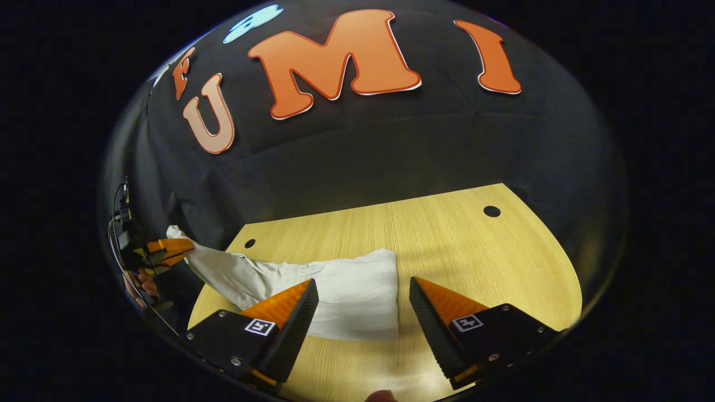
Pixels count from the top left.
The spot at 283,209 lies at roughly 25.1 inches from the camera.
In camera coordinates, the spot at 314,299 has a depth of 5.2 inches.
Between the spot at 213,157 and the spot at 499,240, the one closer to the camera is the spot at 499,240.
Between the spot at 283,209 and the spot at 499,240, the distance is 27.6 inches.
